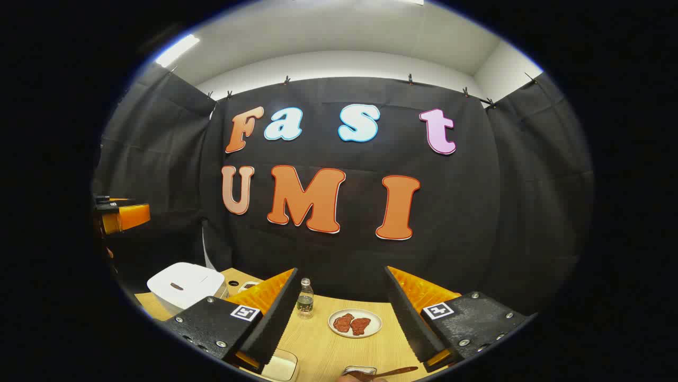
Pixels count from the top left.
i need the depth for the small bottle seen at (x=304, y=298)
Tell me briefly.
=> The depth is 474 mm.
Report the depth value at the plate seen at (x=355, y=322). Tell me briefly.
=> That's 455 mm.
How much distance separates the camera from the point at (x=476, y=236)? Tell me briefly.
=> Maybe 601 mm.
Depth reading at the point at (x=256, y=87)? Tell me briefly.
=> Somewhere near 800 mm.
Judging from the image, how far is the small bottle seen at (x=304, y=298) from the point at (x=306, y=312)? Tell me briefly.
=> Estimated: 83 mm.
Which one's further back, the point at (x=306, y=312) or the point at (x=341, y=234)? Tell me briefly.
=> The point at (x=341, y=234) is farther.
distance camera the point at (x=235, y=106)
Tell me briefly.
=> Estimated at 799 mm.
